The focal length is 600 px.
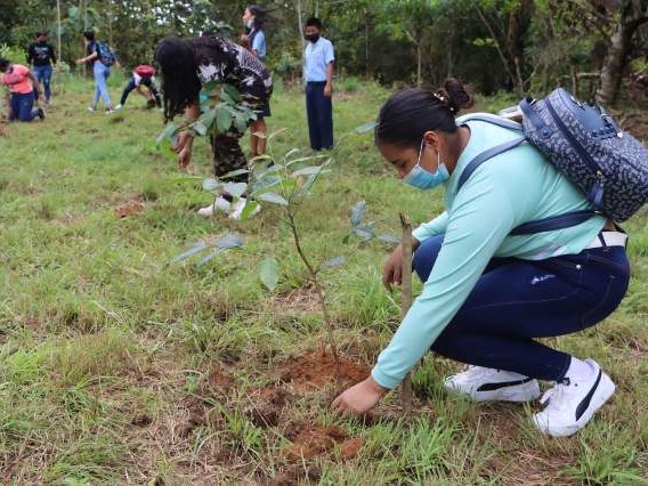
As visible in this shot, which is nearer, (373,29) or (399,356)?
(399,356)

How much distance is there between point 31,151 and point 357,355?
16.5 feet

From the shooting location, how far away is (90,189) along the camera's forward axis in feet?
15.5

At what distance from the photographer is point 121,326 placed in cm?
256

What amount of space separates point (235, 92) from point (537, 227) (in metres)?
2.36

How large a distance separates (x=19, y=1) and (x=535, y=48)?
44.6 feet

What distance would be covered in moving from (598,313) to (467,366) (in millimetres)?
607

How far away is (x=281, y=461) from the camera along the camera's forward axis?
179 centimetres

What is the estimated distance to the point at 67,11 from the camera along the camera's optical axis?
1443 cm

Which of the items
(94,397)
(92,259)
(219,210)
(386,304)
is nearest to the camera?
(94,397)

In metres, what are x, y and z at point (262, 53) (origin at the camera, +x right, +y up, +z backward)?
(-0.66, 2.06, -6.56)

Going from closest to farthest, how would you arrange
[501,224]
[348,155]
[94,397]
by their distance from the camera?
[501,224], [94,397], [348,155]

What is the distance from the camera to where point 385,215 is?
4.24 meters

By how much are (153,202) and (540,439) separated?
11.0ft

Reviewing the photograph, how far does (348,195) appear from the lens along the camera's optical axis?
15.2 feet

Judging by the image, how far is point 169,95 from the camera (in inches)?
144

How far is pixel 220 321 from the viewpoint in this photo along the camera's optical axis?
8.73 ft

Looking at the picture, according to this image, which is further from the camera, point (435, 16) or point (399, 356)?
point (435, 16)

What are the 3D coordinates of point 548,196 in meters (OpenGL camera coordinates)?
(0.61, 0.13, -1.65)

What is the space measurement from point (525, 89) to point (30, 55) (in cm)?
755

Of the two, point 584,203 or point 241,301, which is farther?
point 241,301

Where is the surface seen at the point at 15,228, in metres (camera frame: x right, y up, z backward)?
(-1.87, 0.09, -3.68)

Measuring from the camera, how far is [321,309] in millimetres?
2750
